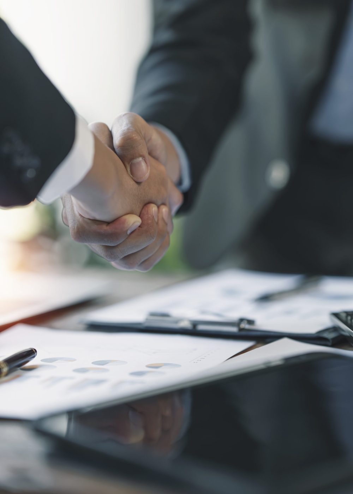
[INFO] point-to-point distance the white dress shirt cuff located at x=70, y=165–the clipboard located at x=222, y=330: 20.2cm
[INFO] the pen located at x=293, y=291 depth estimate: 83.0cm
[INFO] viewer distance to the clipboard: 67.6cm
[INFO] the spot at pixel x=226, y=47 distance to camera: 109.2cm
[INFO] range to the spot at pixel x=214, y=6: 110.4cm
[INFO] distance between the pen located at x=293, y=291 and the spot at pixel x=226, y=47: 43.4cm
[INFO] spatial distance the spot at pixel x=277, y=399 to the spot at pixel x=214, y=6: 75.3cm
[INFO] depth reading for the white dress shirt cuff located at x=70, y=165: 60.7cm
